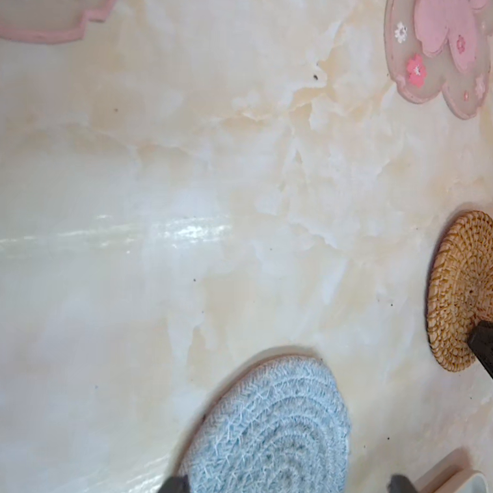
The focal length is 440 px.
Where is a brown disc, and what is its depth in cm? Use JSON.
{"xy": [468, 268], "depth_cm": 30.2}
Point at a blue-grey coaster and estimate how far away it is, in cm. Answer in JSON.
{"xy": [265, 464], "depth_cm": 19.3}
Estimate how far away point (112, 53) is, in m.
0.14
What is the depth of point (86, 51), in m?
0.13
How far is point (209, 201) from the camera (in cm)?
16.5
